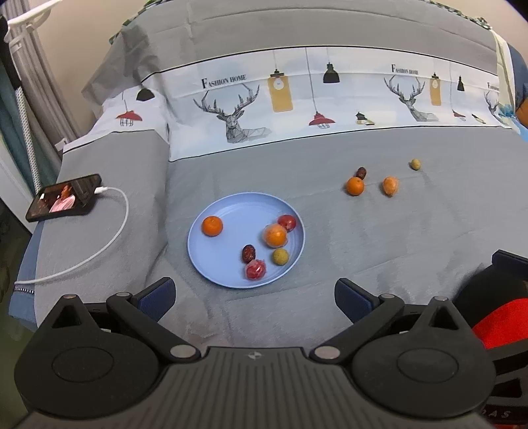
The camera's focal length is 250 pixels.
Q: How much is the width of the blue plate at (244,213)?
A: 196 mm.
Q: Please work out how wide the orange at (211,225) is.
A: 37 mm.
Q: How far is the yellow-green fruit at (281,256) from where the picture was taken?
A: 376 mm.
